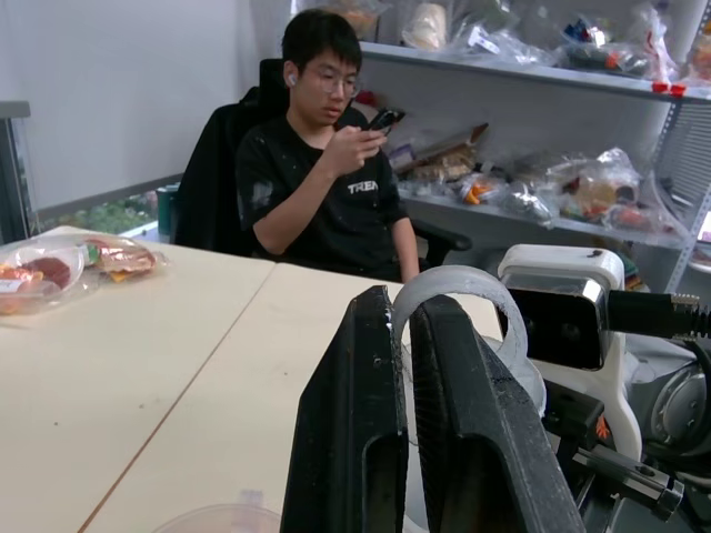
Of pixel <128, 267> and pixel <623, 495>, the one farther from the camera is pixel <128, 267>.
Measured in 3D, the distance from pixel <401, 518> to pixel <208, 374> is 42.5 centimetres.
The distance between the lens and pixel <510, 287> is 17.1 centimetres.
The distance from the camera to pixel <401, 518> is 6.2 centimetres.
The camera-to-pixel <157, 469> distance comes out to 33.9 centimetres.
